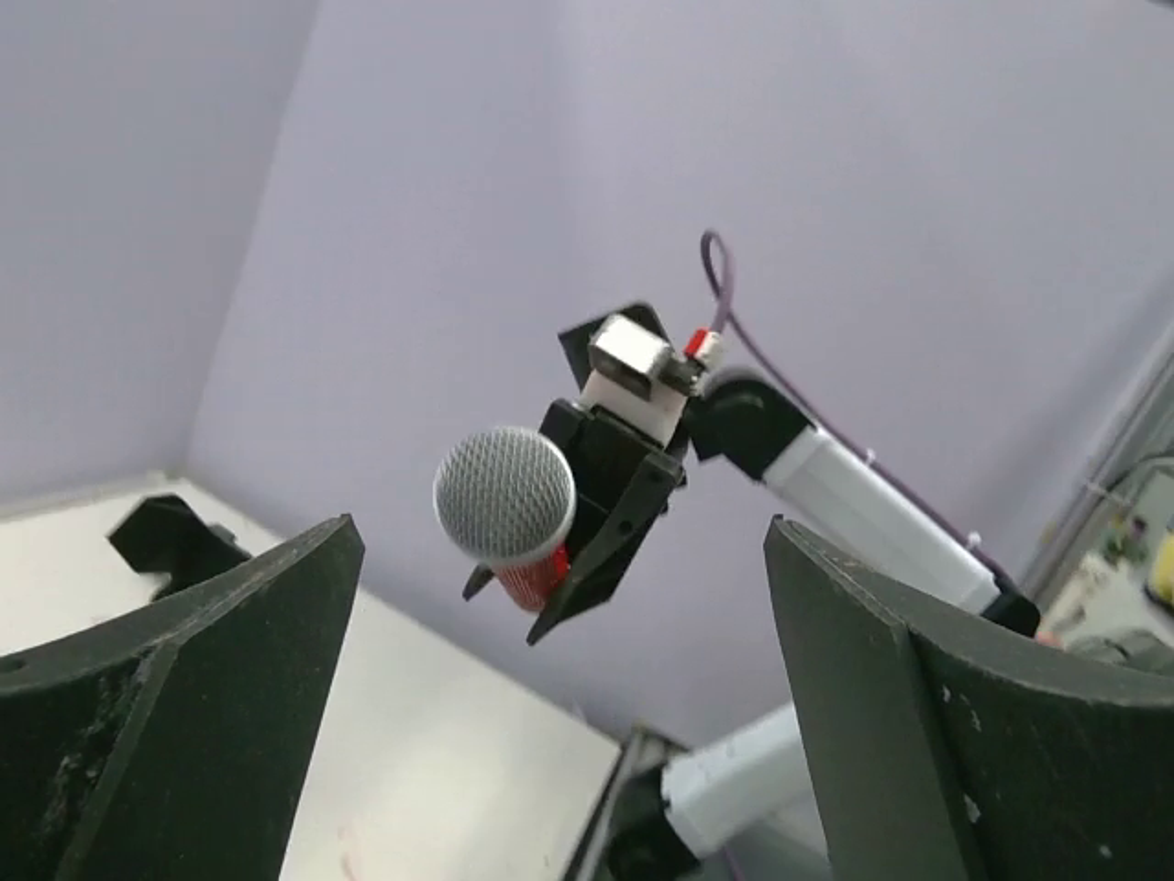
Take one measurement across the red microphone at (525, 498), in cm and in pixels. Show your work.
Real size: about 4.9 cm
Opposite edges: (470, 556), (565, 458)
Size in the image = sqrt((565 - 470)^2 + (556 - 458)^2) = 136 px
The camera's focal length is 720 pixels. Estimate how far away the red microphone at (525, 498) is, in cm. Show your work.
Depth = focal length * real size / size in the image = 720 * 4.9 / 136 = 25.9 cm
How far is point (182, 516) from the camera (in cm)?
34.4
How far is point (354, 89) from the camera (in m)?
0.879
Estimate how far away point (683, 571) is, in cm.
87.6
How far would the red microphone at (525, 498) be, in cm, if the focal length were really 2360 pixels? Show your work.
Depth = focal length * real size / size in the image = 2360 * 4.9 / 136 = 85.0 cm
